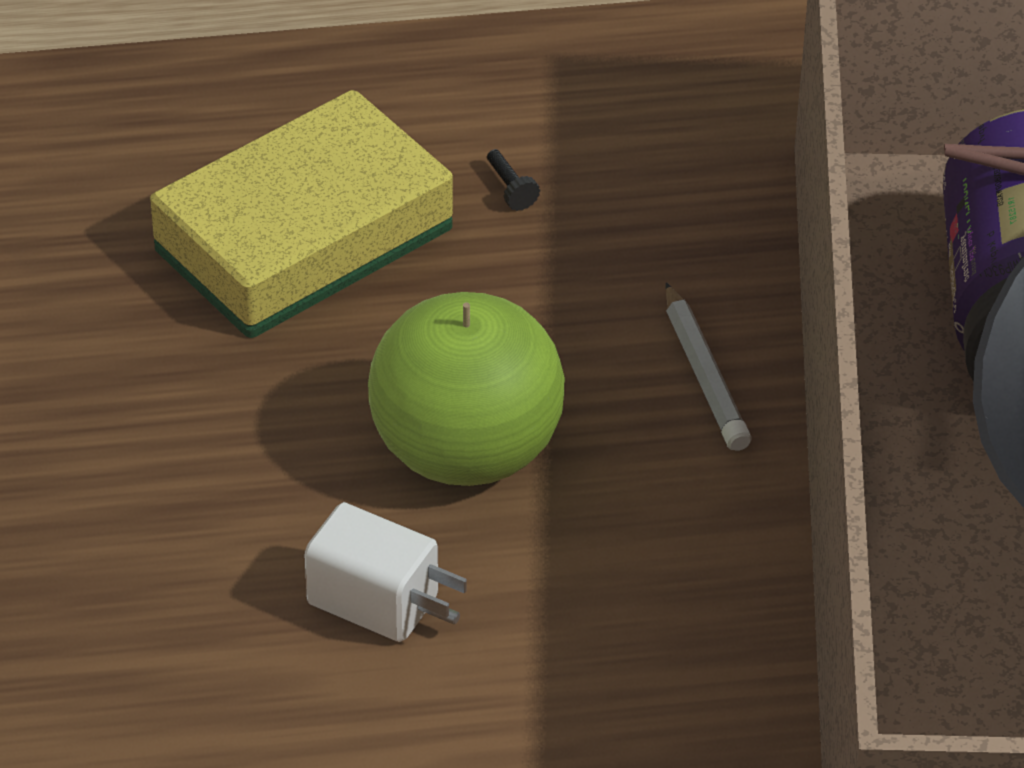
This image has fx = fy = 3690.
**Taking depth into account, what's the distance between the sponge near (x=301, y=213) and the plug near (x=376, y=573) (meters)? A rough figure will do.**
0.2 m

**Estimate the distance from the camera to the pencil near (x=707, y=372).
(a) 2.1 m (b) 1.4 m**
(b)

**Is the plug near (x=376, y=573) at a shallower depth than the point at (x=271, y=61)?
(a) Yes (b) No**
(a)

